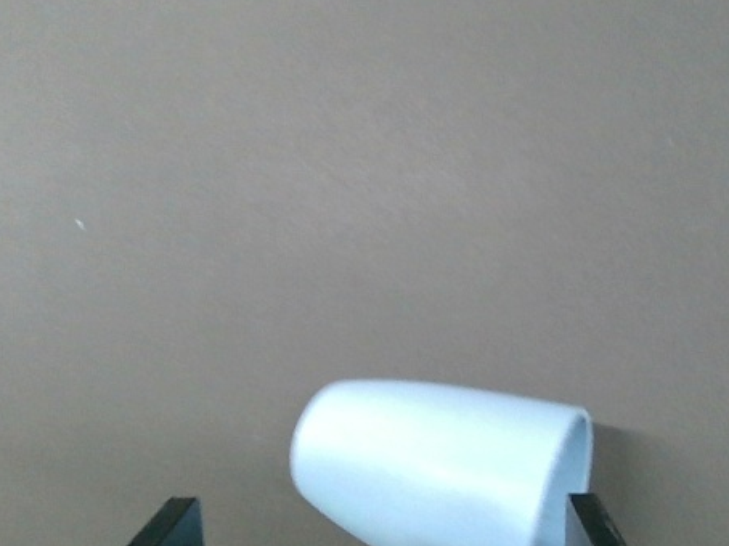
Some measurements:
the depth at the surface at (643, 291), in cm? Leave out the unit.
24.9
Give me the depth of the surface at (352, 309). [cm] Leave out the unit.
30.9
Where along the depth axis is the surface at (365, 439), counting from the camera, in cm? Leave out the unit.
22.7
